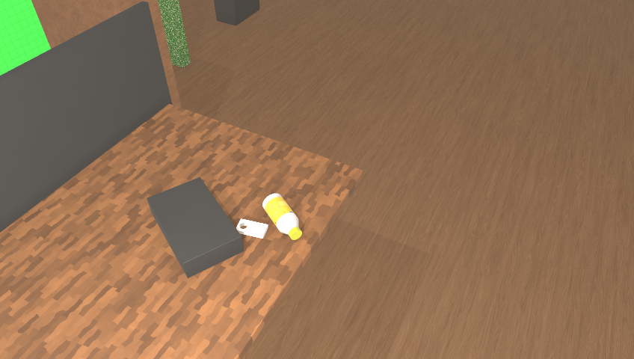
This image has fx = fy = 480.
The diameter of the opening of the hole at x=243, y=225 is 1.9 cm.
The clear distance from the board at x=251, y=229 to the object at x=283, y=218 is 1.4 cm.
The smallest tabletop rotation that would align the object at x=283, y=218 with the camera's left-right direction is 59 deg.
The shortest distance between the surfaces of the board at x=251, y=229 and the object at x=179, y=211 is 0.9 cm.
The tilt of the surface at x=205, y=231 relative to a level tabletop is 0 deg.
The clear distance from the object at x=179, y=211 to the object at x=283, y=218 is 9.4 cm.
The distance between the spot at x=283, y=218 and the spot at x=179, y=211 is 25.1 cm.
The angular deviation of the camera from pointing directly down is 47 deg.
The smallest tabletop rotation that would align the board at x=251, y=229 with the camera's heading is 75 deg.
